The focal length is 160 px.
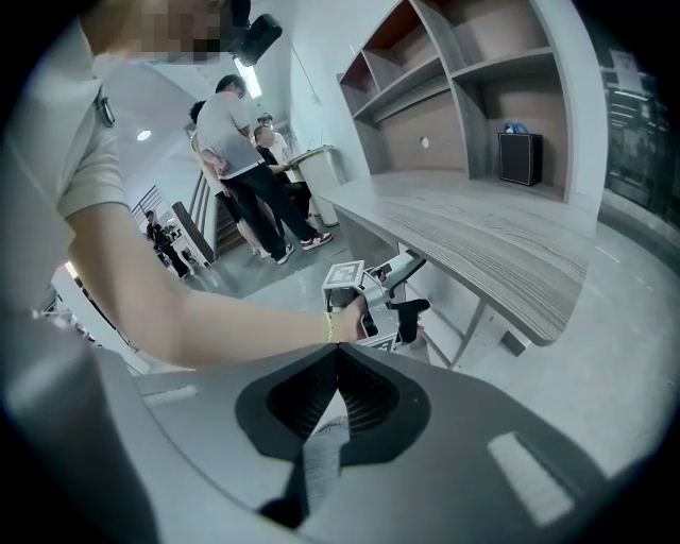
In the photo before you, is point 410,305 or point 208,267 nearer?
point 410,305

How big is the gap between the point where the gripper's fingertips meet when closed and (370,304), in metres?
0.148

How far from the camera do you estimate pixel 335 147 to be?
1479 millimetres

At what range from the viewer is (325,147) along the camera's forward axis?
4.340 feet

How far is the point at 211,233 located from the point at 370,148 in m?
3.639

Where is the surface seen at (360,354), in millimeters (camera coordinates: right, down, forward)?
(12, 51, 86)

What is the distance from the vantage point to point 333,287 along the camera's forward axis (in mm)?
273

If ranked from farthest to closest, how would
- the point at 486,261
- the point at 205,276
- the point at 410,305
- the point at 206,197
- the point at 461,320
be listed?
the point at 206,197 > the point at 205,276 > the point at 410,305 > the point at 461,320 > the point at 486,261

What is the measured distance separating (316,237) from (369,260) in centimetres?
57.3

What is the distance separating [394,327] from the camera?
0.731 ft

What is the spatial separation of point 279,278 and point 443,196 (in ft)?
3.900

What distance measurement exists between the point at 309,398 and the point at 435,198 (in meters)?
0.378

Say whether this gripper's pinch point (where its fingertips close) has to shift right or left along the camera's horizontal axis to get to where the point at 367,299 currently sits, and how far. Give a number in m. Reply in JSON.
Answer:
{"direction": "right", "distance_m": 0.050}

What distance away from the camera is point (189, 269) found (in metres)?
2.615

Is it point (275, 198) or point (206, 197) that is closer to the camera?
point (275, 198)

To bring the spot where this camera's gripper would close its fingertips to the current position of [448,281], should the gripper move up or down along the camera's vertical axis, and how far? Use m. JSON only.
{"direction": "up", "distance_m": 0.032}

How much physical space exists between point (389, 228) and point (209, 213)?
4.431 metres

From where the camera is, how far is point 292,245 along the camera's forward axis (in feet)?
5.188

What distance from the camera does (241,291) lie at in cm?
130.3

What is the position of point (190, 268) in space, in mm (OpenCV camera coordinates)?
(-3080, 31, 2615)

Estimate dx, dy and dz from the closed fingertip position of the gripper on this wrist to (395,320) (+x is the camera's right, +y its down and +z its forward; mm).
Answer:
(93, 29, 124)

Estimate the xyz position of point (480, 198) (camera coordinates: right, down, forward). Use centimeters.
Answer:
(26.7, -13.0, 23.1)

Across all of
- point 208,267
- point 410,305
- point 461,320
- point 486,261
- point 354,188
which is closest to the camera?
point 486,261

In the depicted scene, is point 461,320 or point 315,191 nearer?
point 461,320

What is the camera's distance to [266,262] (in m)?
1.567

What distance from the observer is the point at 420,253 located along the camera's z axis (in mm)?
192

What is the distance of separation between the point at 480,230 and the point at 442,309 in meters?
0.159
